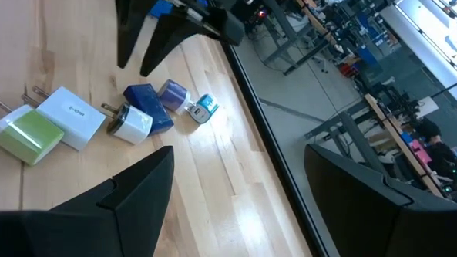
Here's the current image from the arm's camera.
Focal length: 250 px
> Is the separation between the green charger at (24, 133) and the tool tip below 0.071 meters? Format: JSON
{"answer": false}
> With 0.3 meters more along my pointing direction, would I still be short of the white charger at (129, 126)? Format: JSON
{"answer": false}
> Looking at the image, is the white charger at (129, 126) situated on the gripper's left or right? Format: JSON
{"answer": "left"}
